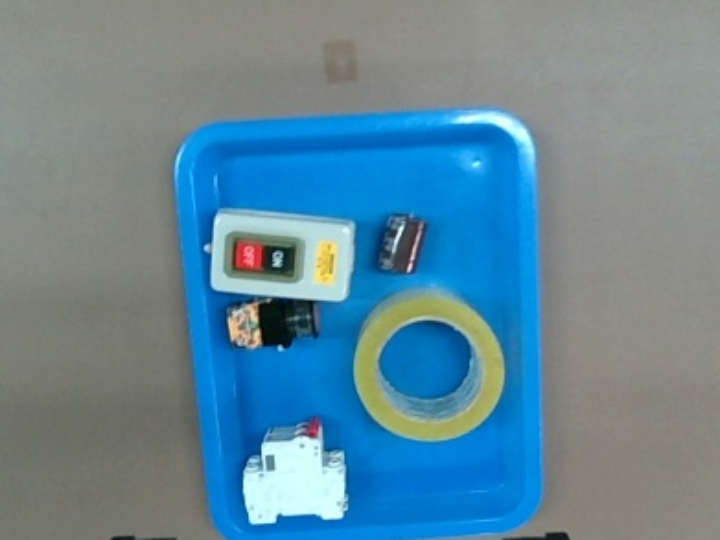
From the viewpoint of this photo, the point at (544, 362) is 57.4cm away.
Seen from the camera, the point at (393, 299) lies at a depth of 54.4cm.
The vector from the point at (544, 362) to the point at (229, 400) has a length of 25.5cm.
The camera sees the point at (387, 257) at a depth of 53.8cm.
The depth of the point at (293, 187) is 55.6cm.
